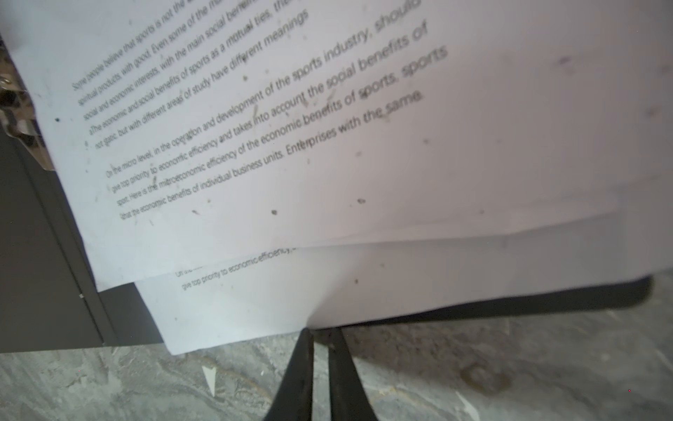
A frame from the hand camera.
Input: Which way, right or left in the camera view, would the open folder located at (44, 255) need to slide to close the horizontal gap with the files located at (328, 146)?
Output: right
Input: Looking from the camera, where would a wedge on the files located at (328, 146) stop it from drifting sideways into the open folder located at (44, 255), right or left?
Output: left
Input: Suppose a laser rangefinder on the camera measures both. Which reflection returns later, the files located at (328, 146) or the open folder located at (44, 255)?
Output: the open folder
